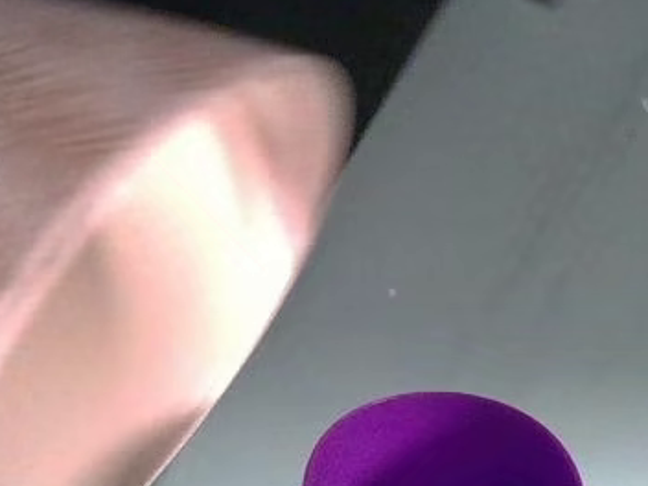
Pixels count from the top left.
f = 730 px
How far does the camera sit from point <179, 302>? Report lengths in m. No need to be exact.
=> Around 0.22 meters.
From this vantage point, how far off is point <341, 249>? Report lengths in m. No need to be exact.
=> Its depth is about 0.81 meters.
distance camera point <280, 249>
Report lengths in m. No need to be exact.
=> Estimated at 0.22 meters.
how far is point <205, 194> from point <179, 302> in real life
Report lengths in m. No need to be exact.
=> It's about 0.03 meters.
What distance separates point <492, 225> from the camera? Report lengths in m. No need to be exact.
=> 0.78 meters from the camera.
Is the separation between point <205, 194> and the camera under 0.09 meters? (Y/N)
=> N.
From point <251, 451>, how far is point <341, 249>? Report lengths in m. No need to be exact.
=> approx 0.24 meters
